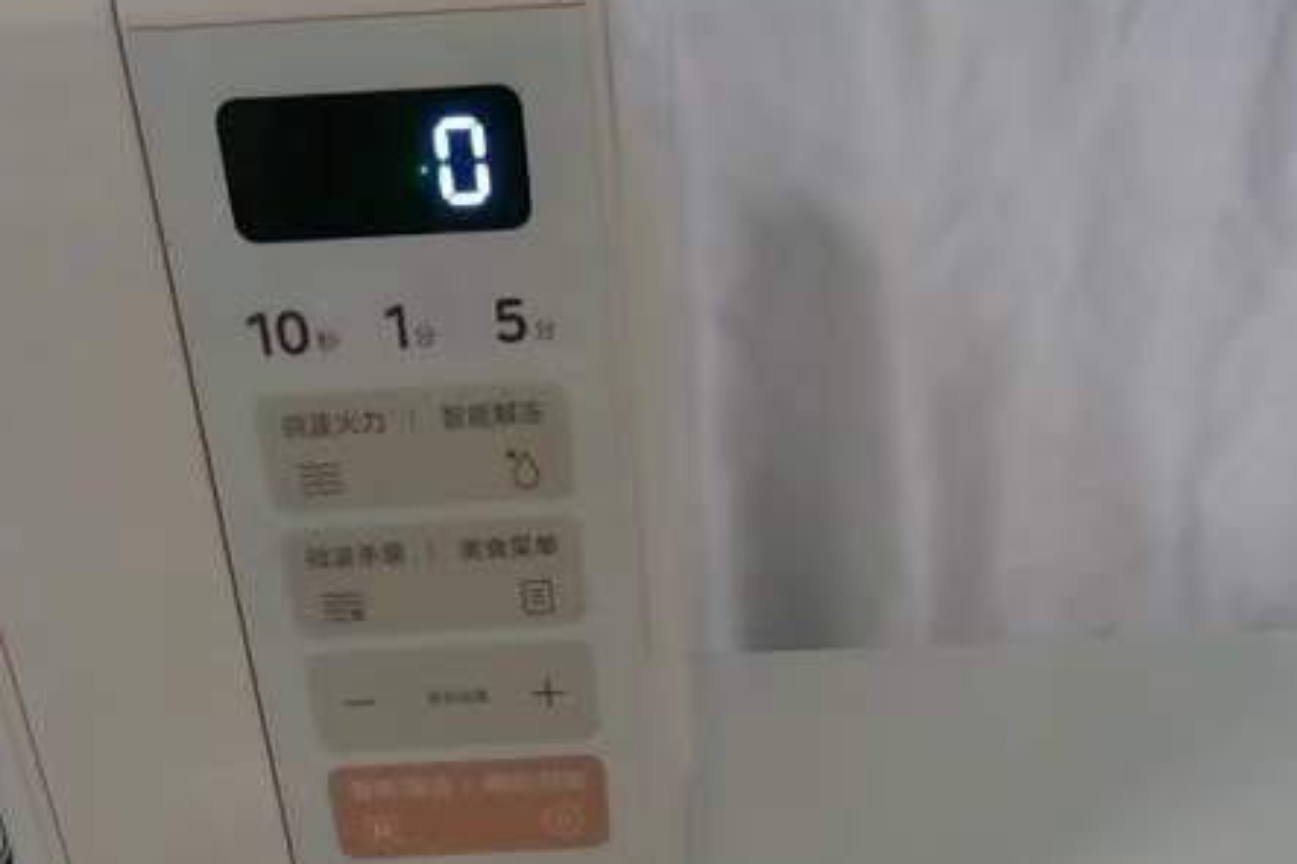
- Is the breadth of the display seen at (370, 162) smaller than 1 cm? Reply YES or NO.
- NO
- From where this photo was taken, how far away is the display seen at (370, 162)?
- The estimated depth of the display seen at (370, 162) from the camera is 20.0 cm.
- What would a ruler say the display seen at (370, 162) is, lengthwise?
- In real life, the display seen at (370, 162) is about 5.2 cm long.
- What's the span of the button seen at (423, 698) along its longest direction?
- In the real world, the longest dimension of the button seen at (423, 698) is about 5.8 cm.
